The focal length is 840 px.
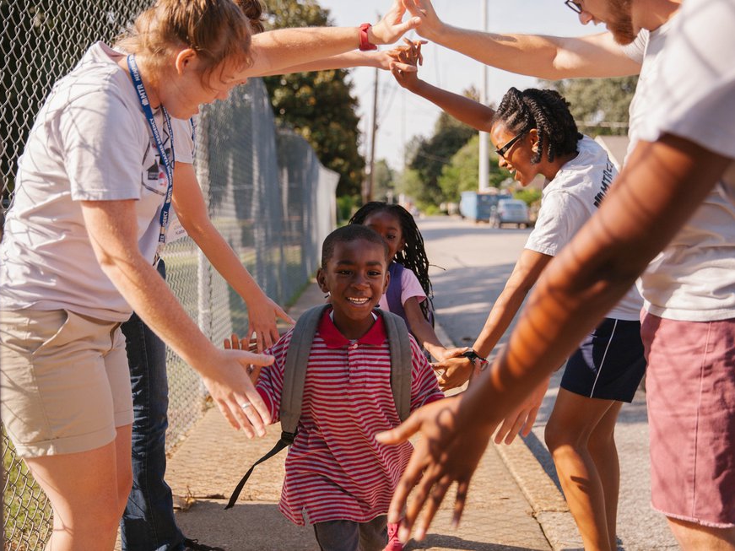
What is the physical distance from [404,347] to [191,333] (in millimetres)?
1236

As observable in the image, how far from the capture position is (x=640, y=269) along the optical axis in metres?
1.35

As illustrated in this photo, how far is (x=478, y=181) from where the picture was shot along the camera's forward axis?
70.9 meters

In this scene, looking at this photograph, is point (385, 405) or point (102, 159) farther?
point (385, 405)

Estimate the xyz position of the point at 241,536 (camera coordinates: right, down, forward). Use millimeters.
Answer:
(-579, 1200, 3866)

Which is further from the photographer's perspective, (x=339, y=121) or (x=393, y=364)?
(x=339, y=121)

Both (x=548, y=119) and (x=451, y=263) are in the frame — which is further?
(x=451, y=263)

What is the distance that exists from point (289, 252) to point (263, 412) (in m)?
10.9

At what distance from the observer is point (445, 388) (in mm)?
3390

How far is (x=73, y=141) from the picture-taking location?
6.63ft

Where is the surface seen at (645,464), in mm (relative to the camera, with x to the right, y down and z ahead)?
(1685, 1144, 5099)

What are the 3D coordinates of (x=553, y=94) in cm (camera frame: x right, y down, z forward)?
(81, -78, 364)

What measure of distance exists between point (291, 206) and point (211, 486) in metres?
9.09

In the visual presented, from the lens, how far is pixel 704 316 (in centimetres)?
216

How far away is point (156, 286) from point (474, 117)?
7.43 feet

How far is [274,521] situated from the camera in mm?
4037

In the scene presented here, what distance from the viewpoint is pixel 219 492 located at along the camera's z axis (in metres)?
4.38

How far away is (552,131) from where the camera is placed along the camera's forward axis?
3408mm

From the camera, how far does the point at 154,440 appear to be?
3366 millimetres

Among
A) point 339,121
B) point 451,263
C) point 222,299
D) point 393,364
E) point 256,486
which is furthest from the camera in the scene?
point 339,121

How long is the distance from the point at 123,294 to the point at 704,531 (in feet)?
5.08

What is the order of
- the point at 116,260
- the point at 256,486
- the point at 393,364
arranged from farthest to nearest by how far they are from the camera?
the point at 256,486 > the point at 393,364 > the point at 116,260

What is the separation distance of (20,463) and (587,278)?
10.2 ft
